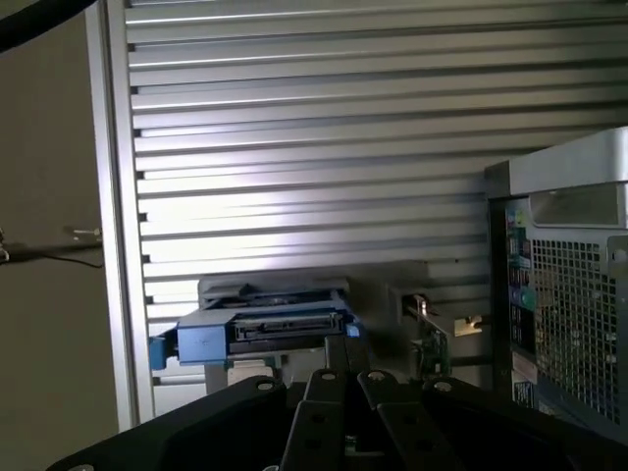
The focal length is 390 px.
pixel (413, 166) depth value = 0.368 metres
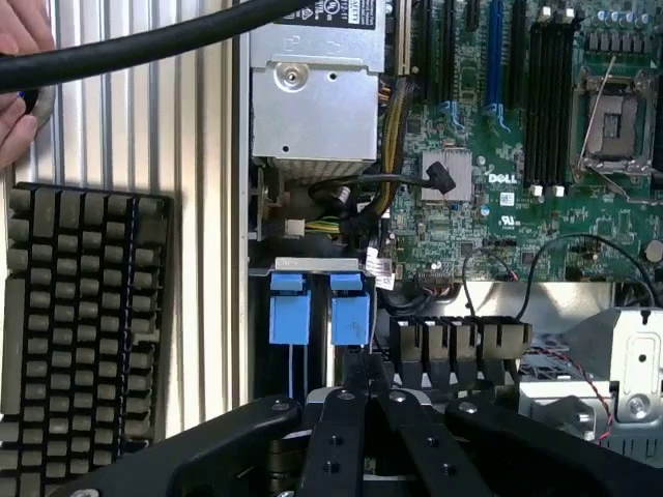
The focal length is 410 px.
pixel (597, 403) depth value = 0.300 metres
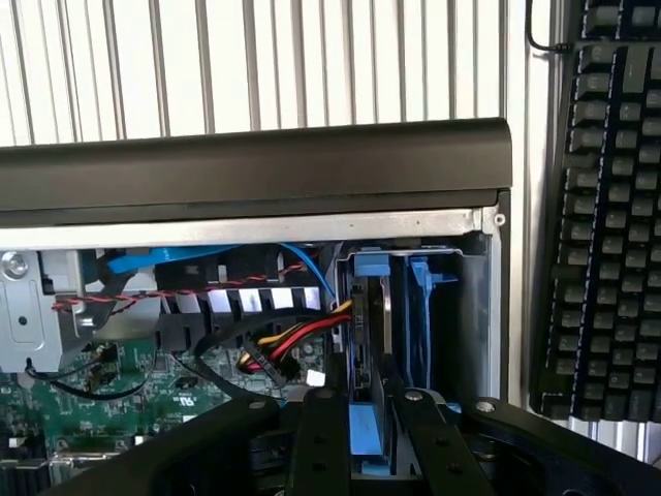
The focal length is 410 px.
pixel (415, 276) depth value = 0.211 metres
